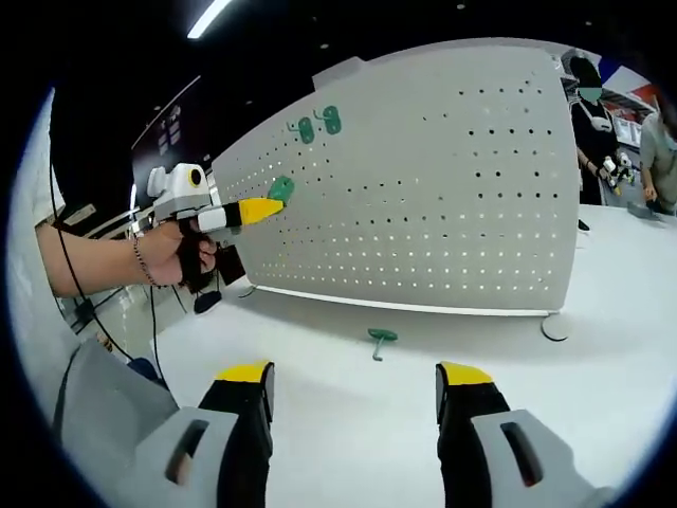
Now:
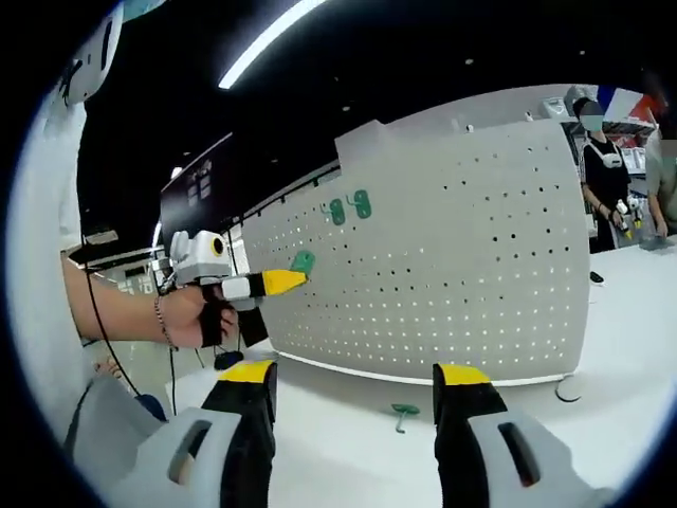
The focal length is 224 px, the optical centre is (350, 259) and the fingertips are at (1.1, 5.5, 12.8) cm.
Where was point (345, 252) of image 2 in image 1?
[317, 175]
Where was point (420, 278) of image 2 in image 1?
[397, 210]
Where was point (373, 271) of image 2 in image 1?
[349, 201]
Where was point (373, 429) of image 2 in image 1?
[356, 357]
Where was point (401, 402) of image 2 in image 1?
[378, 327]
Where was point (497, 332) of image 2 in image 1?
[478, 272]
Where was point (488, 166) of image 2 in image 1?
[473, 101]
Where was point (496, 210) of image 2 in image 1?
[481, 145]
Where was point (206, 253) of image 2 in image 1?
[184, 186]
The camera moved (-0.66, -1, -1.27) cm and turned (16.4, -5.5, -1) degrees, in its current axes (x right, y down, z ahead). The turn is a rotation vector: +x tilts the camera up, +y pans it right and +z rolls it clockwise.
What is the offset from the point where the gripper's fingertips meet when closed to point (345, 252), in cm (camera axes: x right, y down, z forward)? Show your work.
Same point in image 1: (317, 175)
Lens distortion: small
Corrected for the turn = (317, 175) rotated by (-16.4, 5.5, 1) degrees = (341, 243)
Parallax in y = 243 - 252 = -9 px, too small to triangulate
Depth ≈ 38.0 cm
Right of the camera = (x - centre x) · depth / focal length = (345 - 350) · 38.0 / 224 = -0.8 cm
Down from the camera = (y - centre y) · depth / focal length = (252 - 259) · 38.0 / 224 = -1.2 cm
From the fingertips = (right, down, depth) - fingertips = (-0.8, -1.2, 38.0) - (1.1, 5.5, 12.8) = (-1.9, -6.7, 25.2) cm
Would closing now pinch that exact spot? no
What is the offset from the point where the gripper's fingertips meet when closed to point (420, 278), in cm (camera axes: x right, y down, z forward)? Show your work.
Same point in image 1: (397, 210)
Lens distortion: small
Corrected for the turn = (397, 210) rotated by (-16.4, 5.5, 1) degrees = (419, 276)
Parallax in y = 276 - 278 = -2 px, too small to triangulate
Depth ≈ 31.3 cm
Right of the camera ≈ 10.1 cm
Down from the camera ≈ 2.7 cm
From the fingertips = (right, down, depth) - fingertips = (10.1, 2.7, 31.3) - (1.1, 5.5, 12.8) = (9.0, -2.8, 18.5) cm
Would closing now pinch that exact spot? no
